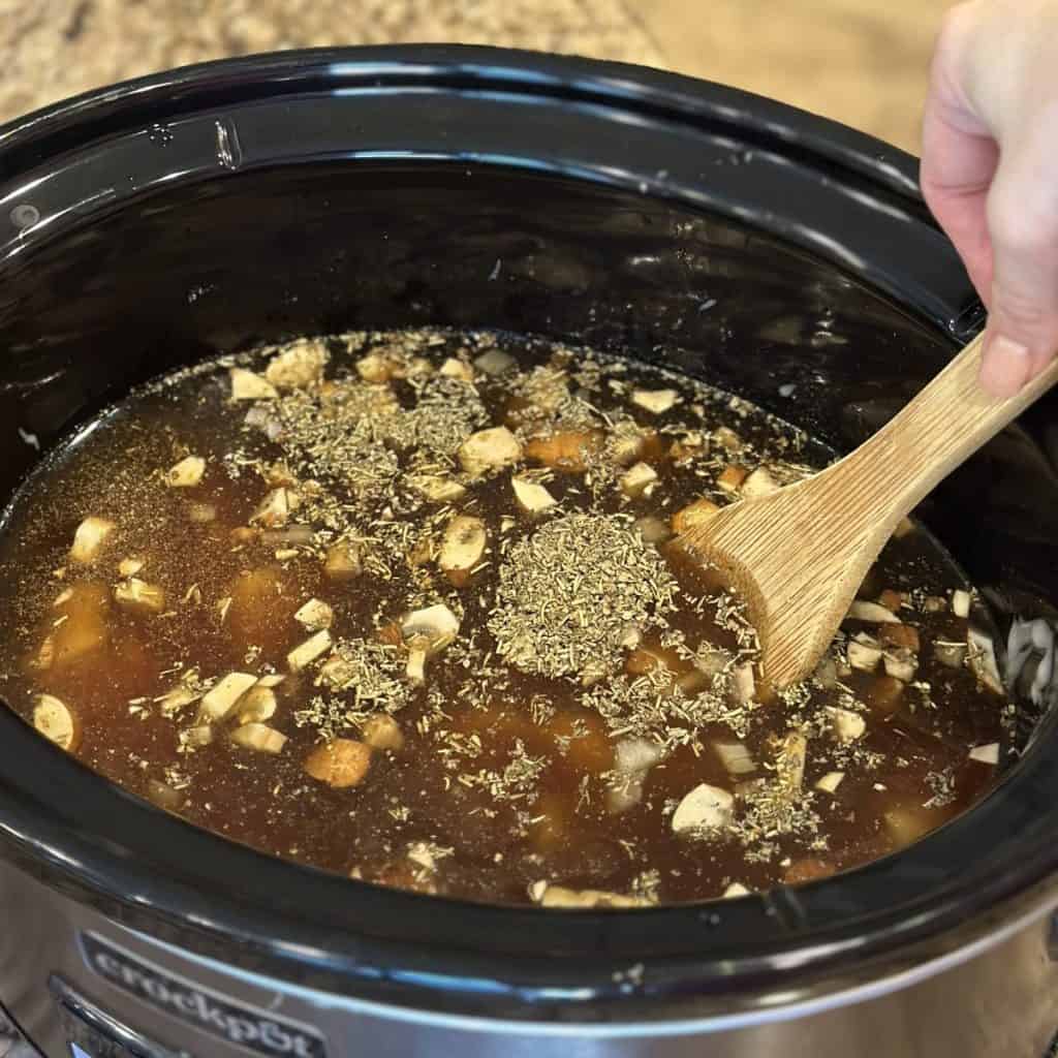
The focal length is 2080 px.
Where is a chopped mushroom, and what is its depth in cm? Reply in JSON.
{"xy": [427, 636], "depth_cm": 61.5}
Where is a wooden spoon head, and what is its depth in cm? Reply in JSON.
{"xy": [789, 569], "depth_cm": 60.9}
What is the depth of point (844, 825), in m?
0.575
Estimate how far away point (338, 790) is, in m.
0.573
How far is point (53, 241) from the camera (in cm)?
62.7
